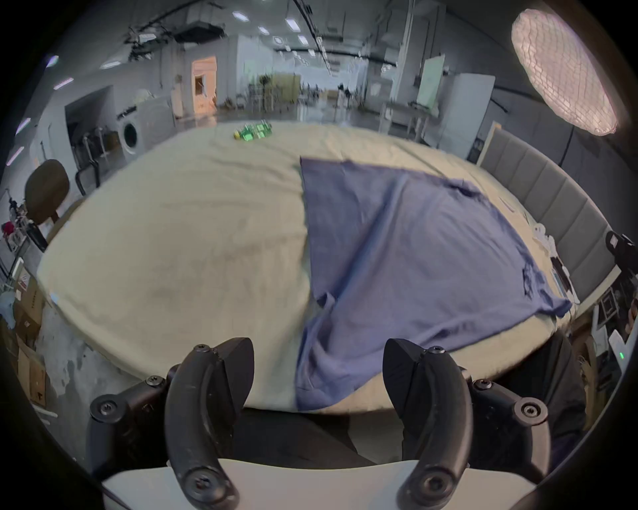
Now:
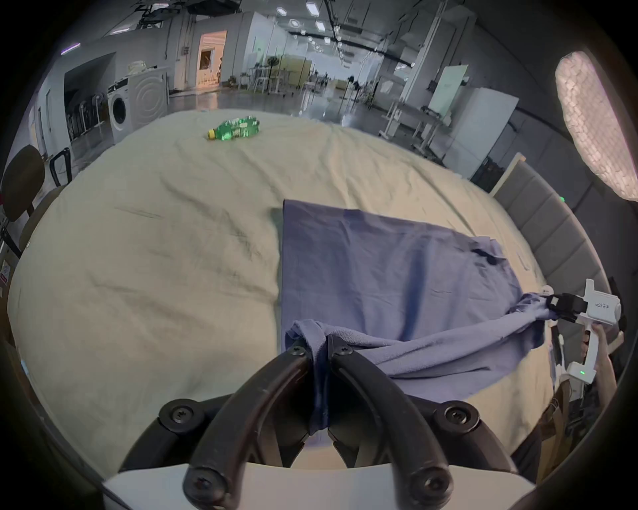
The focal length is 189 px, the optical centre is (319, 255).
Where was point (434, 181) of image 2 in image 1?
[414, 152]
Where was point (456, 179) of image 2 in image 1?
[440, 153]
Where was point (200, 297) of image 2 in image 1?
[257, 194]
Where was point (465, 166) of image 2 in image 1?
[458, 150]
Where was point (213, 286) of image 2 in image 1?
[265, 190]
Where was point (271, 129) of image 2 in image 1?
[281, 130]
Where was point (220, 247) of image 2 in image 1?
[266, 177]
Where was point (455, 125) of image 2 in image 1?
[443, 115]
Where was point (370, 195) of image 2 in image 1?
[358, 157]
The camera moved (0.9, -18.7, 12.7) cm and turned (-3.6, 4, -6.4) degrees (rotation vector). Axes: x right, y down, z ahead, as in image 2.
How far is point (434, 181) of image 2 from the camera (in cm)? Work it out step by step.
In image 1: (414, 152)
Lens distortion: too large to triangulate
Depth by eye ≈ 57.2 cm
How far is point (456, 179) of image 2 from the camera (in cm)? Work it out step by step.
In image 1: (440, 153)
Lens distortion: too large to triangulate
Depth by eye ≈ 73.6 cm
